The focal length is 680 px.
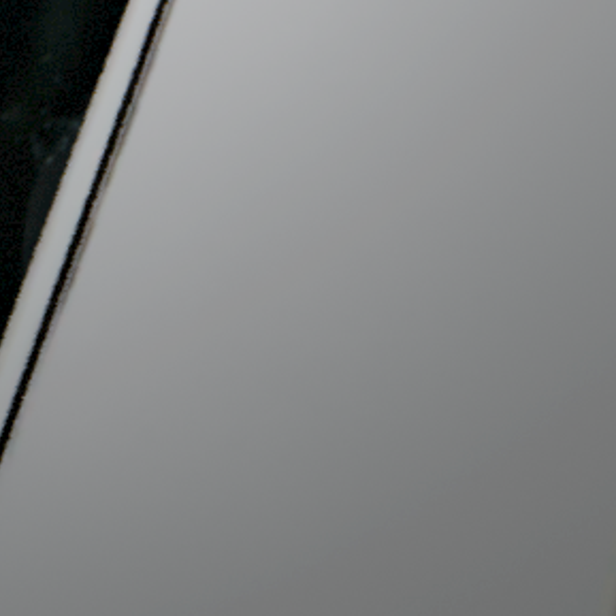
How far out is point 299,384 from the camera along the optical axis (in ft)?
1.74

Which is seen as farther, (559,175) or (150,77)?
(150,77)

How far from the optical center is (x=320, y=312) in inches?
21.7

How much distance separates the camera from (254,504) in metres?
0.50

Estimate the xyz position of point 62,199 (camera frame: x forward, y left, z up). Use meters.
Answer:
(0.64, 0.23, 0.10)

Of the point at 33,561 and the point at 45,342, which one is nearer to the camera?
the point at 33,561

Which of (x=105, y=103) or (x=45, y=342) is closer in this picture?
(x=45, y=342)

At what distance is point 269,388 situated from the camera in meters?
0.54

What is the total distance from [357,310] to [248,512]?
0.18 metres

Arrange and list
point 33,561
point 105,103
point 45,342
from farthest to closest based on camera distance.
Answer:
point 105,103 > point 45,342 > point 33,561

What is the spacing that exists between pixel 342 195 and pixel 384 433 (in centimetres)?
21

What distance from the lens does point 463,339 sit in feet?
1.70

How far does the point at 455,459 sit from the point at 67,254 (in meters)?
0.38

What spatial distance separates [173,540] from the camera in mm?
505

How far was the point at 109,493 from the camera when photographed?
532 mm

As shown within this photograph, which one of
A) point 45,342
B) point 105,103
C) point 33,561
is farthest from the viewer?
point 105,103

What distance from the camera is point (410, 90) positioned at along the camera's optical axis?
0.61 meters

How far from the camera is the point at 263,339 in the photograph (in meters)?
0.55

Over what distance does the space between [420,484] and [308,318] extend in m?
0.16

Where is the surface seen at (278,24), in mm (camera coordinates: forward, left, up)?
(672, 31, 259)

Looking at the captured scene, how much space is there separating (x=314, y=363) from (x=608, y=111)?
0.97 ft

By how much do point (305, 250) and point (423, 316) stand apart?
11cm

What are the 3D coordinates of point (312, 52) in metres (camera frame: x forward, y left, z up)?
(0.65, 0.00, 0.23)
